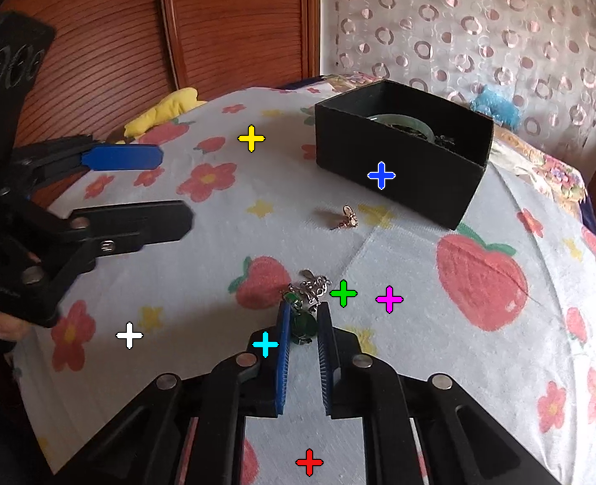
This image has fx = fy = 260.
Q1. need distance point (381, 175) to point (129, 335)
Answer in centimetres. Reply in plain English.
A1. 19.8 cm

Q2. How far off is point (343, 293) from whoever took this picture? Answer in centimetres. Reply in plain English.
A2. About 13.8 cm.

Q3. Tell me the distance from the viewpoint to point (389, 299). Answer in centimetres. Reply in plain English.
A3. Approximately 13.3 cm.

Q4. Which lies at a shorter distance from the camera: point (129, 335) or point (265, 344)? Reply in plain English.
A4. Point (265, 344), I think.

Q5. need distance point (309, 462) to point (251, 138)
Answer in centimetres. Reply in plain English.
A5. 27.5 cm

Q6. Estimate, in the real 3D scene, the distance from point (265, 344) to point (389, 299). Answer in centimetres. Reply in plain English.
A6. Looks like 7.7 cm.

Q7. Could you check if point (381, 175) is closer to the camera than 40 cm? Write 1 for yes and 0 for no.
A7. 1

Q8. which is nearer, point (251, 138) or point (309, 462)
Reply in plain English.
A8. point (309, 462)

